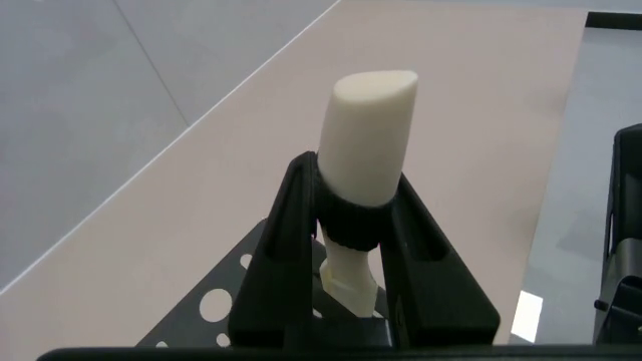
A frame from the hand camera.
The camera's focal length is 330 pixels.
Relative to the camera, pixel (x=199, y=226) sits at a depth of 469 mm.
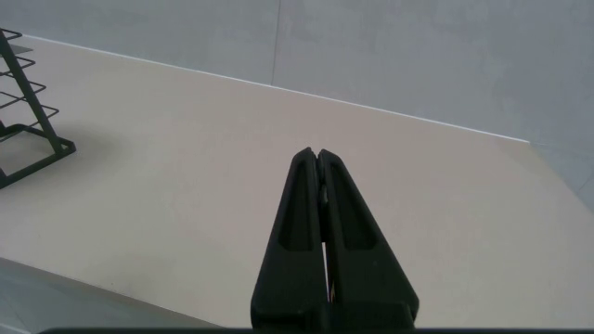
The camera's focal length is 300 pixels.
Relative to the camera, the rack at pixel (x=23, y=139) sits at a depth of 422 mm.
